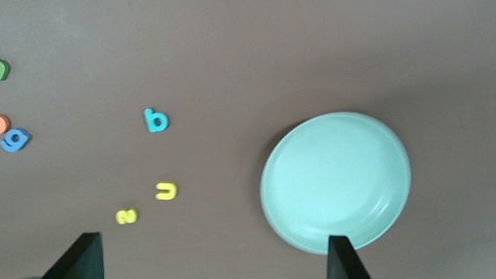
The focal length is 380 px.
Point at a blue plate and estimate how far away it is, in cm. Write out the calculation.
Position in the image: (337, 176)
Endpoints: (261, 195), (409, 168)
Size in pixels = sqrt((409 - 261)**2 + (195 - 168)**2) = 150 px
Real size ~ 20.6 cm
Depth = focal length * real size / size in pixels = 380 * 20.6 / 150 = 52.2 cm
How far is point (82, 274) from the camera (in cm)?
13.1
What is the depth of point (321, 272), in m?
0.558
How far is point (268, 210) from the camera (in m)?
0.513
